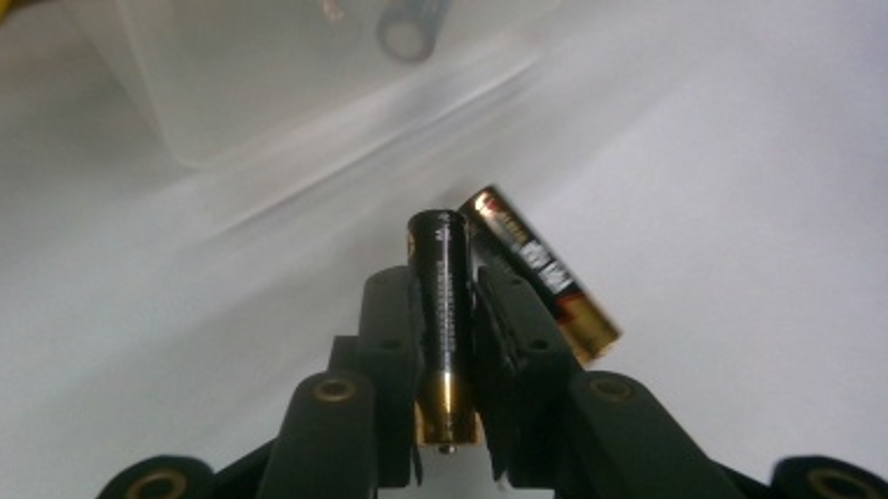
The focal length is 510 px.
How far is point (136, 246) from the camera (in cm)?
11.5
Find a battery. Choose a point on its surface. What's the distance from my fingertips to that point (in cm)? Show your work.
Where the fingertips would meet: pixel (436, 313), depth ≈ 11.4 cm
Battery: pixel (511, 250), depth ≈ 12.3 cm
Ahead = object depth - fingertip depth = 12.3 - 11.4 = 0.9 cm
Right of the fingertips ≈ 1.9 cm
Down from the fingertips ≈ -1.5 cm
Straight-line distance = √(ahead² + right² + down²) = √(0.9² + 1.9² + (-1.5)²) = 2.6 cm
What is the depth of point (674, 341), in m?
0.14
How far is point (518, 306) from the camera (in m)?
0.08
